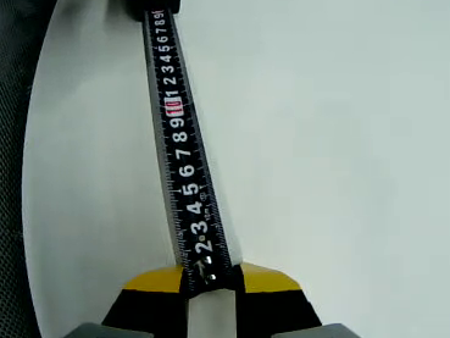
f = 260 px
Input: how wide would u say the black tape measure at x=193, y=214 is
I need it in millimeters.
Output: 24 millimeters
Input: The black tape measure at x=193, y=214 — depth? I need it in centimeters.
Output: 12.2 centimeters
